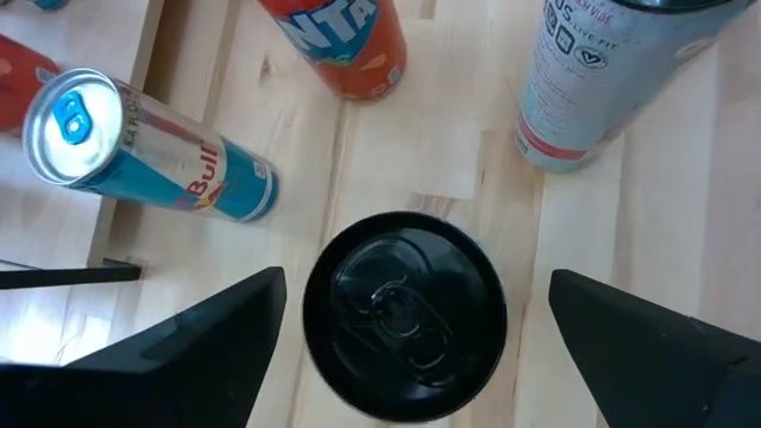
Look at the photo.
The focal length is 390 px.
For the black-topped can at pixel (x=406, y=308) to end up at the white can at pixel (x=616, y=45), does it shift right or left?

Right.

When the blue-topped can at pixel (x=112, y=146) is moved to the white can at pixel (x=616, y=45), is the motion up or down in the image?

Up.

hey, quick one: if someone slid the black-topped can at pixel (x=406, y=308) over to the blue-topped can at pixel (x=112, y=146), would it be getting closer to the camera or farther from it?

Farther.

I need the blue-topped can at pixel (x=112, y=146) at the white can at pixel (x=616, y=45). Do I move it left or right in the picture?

Right.

